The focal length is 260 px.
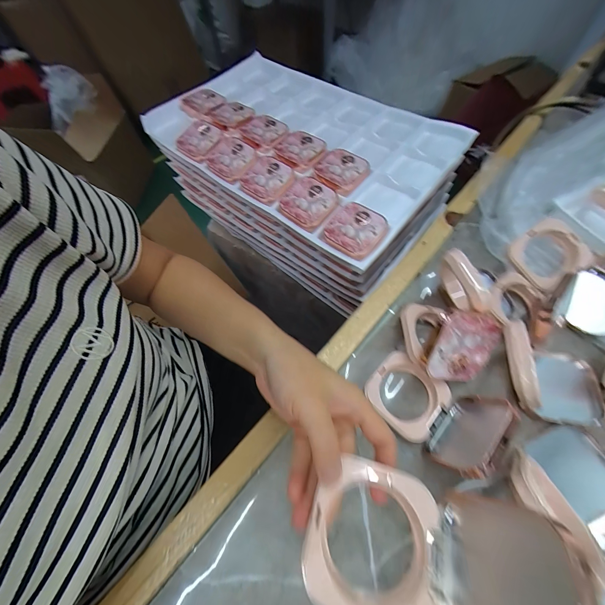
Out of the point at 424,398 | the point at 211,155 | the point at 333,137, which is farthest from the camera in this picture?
the point at 333,137

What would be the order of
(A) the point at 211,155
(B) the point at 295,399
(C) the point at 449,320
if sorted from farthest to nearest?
(A) the point at 211,155 → (C) the point at 449,320 → (B) the point at 295,399

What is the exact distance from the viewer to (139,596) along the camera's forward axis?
216 millimetres

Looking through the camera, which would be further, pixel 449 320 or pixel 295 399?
pixel 449 320

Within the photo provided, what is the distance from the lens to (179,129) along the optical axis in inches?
20.36

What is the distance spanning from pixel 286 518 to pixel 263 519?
2.3 cm

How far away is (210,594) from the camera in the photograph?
22.9 cm

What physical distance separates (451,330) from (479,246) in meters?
0.217

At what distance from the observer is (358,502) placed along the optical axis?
0.847ft

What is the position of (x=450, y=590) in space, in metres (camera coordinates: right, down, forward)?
(0.089, 0.172, 0.156)

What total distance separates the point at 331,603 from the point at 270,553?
0.396 feet

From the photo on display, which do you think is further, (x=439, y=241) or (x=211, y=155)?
(x=211, y=155)

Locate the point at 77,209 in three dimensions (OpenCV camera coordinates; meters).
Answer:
(-0.183, -0.076, 0.213)

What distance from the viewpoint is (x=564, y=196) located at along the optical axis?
37.5cm

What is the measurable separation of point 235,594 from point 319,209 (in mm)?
445

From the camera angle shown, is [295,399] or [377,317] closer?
[295,399]

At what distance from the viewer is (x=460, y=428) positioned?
0.278 metres

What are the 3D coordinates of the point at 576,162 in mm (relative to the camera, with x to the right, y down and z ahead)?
(391, -200, 373)

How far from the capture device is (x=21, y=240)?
16.7 cm

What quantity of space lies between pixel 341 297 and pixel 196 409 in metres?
0.317

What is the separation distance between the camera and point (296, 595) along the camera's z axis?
227 mm

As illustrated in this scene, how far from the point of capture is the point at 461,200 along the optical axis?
425 mm

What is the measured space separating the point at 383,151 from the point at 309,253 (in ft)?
0.809
